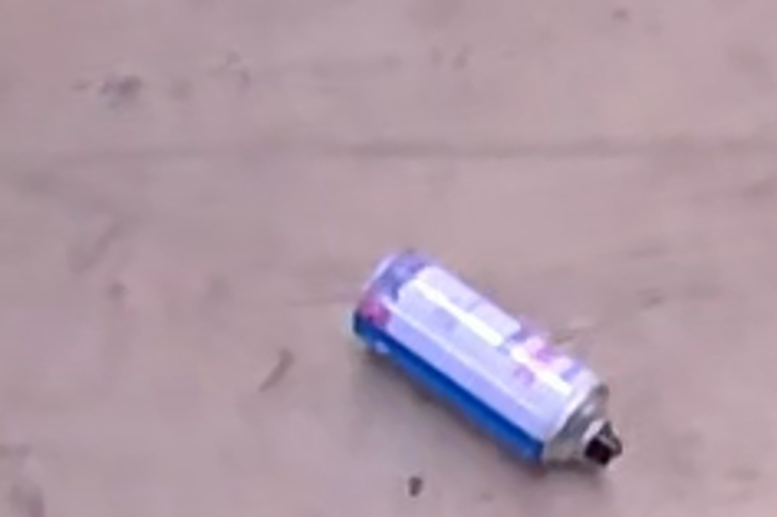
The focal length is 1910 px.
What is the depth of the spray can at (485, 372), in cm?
117.9
